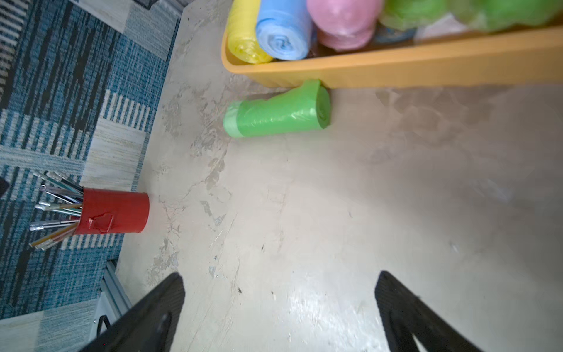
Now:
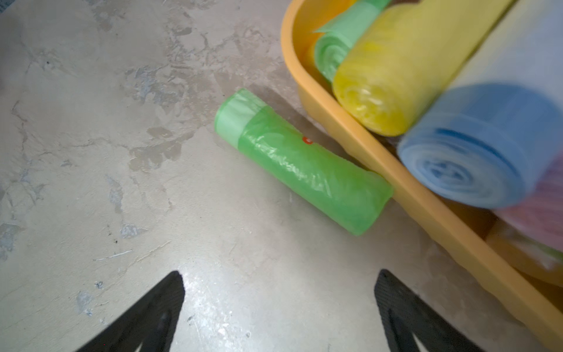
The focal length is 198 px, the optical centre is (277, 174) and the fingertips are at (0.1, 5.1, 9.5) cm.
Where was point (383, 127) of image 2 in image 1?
[267, 53]
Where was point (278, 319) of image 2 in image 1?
[309, 217]
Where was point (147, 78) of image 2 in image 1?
[199, 141]
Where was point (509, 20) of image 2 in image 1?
out of view
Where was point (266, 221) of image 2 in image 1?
[278, 165]
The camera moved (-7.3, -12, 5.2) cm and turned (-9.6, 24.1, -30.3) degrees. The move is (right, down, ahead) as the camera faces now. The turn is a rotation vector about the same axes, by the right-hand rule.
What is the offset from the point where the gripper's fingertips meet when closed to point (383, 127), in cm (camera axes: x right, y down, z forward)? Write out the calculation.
Match in image 1: (267, 53)
Lens distortion: small
With the camera's turn undone = (267, 53) rotated by (9.6, -24.1, 30.3) degrees = (262, -13)
Disparity in y = -13 − 127 = -140 px
Pixels from centre = -13 − 174 = -187 px
Depth = (focal length × move down − pixels from centre × move ahead) / disparity = (198 × (-12) − (-187) × 5.2) / (-140) = (-2376 − (-972.4)) / (-140) = -1403.6 / (-140) = 10.0 cm
Right of the camera = (x − centre x) × depth / focal length = (383 − 277) × 10.0 / 198 = 5.4 cm
Down from the camera = (y − centre y) × depth / focal length = (127 − 174) × 10.0 / 198 = -2.4 cm
From the fingertips = (right, down, depth) − fingertips = (5.4, -2.4, 10.0) − (0.1, 5.1, 9.5) = (5.3, -7.5, 0.5) cm
Between the fingers? no
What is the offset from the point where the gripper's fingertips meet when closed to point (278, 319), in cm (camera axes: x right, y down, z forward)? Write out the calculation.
Match in image 1: (309, 217)
Lens distortion: small
With the camera's turn undone = (309, 217) rotated by (9.6, -24.1, 30.3) degrees = (210, 173)
Disparity in y = 173 − 319 = -146 px
Pixels from centre = 173 − 174 = -1 px
Depth = (focal length × move down − pixels from centre × move ahead) / disparity = (198 × (-12) − (-1) × 5.2) / (-146) = (-2376 − (-5.2)) / (-146) = -2370.8 / (-146) = 16.2 cm
Right of the camera ≈ 0.1 cm
Down from the camera ≈ 11.1 cm
From the fingertips = (right, down, depth) − fingertips = (0.1, 11.1, 16.2) − (0.1, 5.1, 9.5) = (0.0, 6.0, 6.7) cm
Between the fingers? no
